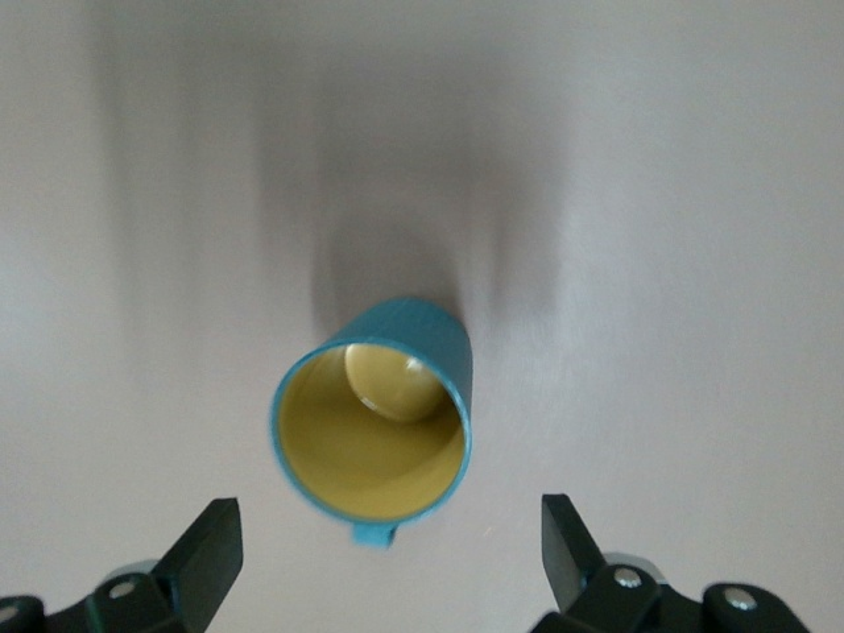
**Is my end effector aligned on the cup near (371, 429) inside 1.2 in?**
Yes

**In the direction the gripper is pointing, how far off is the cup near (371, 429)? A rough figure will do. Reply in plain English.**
The axial distance from the jaws to the cup near (371, 429) is 4 in.

